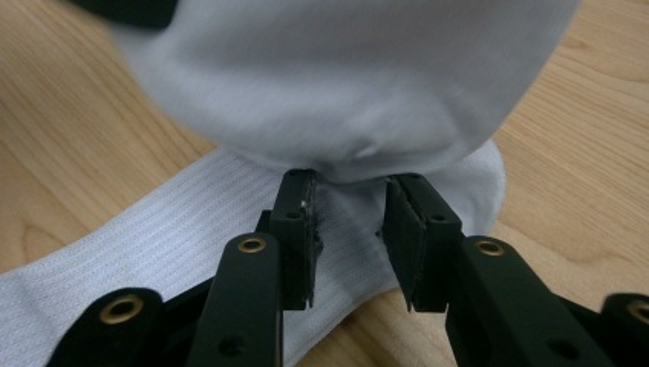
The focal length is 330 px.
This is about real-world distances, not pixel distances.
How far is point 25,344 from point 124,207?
4.7 centimetres

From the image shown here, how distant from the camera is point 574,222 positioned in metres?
0.11

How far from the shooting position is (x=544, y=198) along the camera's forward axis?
0.12 m

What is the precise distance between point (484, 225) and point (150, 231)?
0.11 m

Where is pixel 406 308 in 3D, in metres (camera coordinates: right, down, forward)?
(0.025, 0.038, 0.100)

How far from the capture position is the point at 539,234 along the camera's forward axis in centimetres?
11.2

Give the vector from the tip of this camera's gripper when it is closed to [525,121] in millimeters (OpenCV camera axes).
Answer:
(74, -32, 24)

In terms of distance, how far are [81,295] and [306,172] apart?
71 mm

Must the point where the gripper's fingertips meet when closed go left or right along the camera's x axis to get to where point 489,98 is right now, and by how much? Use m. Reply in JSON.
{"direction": "right", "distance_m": 0.032}

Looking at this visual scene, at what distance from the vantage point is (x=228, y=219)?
4.12 inches

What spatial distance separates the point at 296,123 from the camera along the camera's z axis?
0.08 metres

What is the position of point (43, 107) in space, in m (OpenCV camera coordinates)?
(-0.119, -0.032, 0.140)

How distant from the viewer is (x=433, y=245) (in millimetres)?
69

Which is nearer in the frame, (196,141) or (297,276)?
(297,276)

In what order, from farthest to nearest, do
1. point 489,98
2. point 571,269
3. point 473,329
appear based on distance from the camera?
point 571,269, point 489,98, point 473,329

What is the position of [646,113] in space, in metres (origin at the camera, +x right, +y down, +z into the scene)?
(0.134, -0.029, 0.138)

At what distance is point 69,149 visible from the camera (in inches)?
5.09

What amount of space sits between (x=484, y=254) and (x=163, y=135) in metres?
0.12

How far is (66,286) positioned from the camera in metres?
0.09

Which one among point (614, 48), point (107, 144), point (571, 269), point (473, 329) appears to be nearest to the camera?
point (473, 329)

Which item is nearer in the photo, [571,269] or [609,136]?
[571,269]

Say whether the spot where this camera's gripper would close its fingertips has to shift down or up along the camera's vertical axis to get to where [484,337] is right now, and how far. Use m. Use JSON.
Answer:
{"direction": "down", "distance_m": 0.020}

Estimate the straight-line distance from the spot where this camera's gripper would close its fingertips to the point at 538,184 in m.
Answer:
0.07

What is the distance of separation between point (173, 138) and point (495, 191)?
0.12 meters

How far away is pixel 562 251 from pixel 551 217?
0.01m

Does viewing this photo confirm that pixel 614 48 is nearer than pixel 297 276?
No

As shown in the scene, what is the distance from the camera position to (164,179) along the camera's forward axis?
12.3cm
